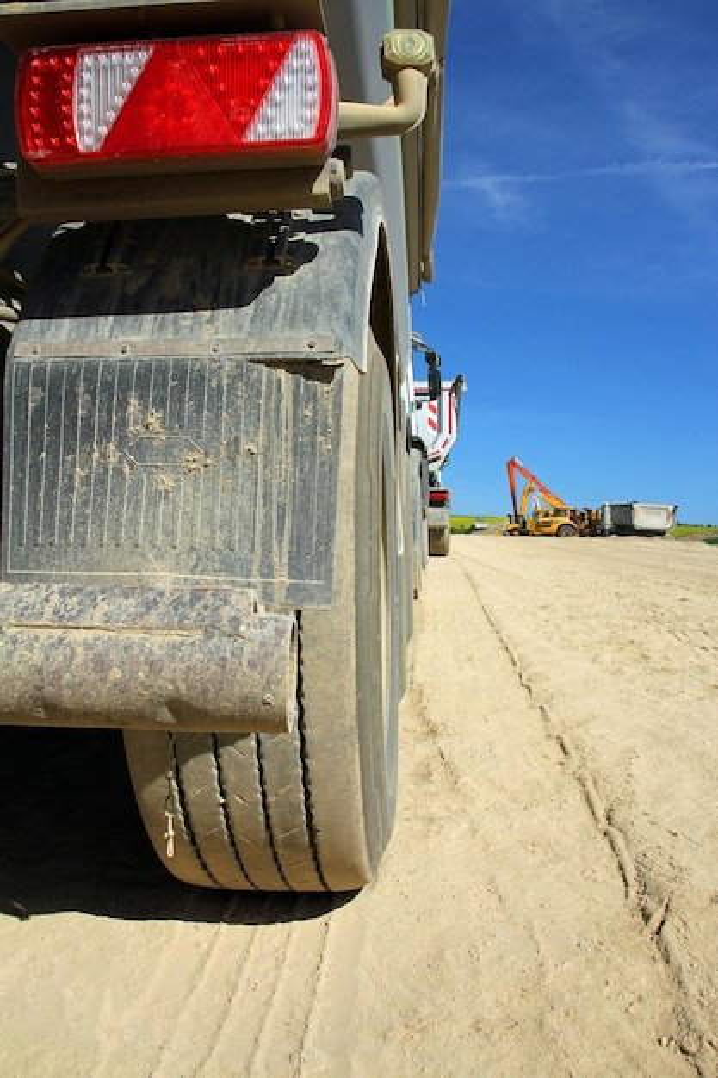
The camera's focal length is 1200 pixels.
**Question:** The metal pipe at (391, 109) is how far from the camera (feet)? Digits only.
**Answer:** 5.5

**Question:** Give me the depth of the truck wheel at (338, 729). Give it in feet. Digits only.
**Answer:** 5.5

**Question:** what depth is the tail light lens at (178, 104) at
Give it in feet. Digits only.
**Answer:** 4.9

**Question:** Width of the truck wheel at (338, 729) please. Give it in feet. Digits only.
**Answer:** 1.3

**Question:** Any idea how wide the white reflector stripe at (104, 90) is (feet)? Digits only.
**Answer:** 0.2

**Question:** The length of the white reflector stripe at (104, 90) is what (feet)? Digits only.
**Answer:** 0.5

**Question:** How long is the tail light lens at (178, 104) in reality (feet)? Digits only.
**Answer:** 1.3

